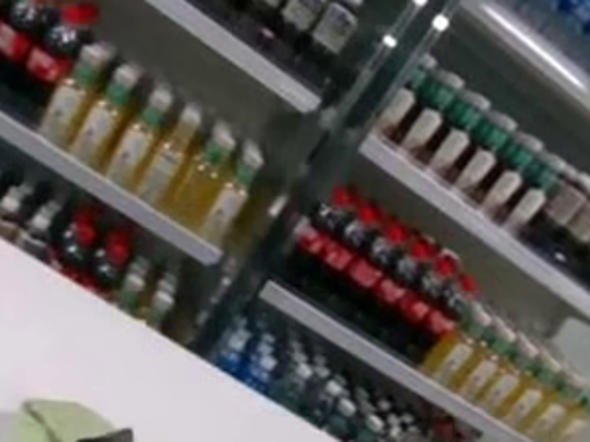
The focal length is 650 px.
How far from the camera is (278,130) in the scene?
1.41m

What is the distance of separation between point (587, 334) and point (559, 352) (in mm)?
83

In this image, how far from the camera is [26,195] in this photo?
4.238 feet

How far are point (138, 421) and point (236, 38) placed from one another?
3.101 ft

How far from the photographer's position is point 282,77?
1.26 metres

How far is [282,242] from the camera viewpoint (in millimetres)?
1225

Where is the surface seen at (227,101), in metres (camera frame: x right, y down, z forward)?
(-0.164, -0.278, 1.552)

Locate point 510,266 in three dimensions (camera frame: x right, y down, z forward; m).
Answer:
(0.568, 0.125, 1.788)

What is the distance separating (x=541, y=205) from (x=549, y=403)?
46.0 centimetres

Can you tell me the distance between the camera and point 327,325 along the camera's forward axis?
1356 mm

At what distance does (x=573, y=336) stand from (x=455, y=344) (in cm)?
53.6

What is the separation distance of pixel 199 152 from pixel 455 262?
26.94 inches

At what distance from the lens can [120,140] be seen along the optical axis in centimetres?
124.9

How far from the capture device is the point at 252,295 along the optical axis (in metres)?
1.26

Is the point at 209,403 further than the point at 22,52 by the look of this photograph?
No

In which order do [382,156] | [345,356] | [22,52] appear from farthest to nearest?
1. [345,356]
2. [382,156]
3. [22,52]

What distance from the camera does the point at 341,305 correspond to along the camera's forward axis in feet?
4.60

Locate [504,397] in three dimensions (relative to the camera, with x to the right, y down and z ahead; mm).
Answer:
(475, 405, 1498)

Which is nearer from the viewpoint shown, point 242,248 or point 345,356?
point 242,248

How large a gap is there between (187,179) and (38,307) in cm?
82.1

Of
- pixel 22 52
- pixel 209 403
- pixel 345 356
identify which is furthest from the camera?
pixel 345 356

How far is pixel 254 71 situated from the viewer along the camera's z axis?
127.4 centimetres

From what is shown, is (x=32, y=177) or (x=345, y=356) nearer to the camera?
(x=32, y=177)
